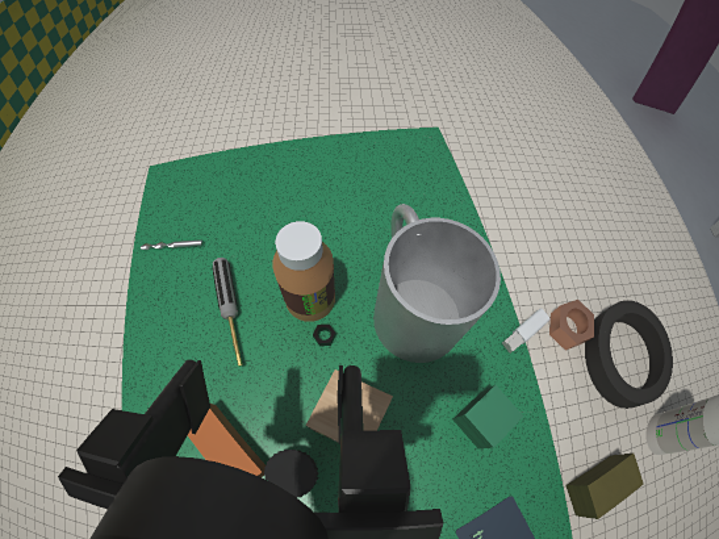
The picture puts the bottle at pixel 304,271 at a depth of 0.241 m.
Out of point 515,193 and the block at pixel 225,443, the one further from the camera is point 515,193.
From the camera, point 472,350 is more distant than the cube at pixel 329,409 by 0.066 m.
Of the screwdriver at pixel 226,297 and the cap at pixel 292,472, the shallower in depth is the cap.
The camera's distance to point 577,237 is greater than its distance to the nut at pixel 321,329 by 0.063 m.
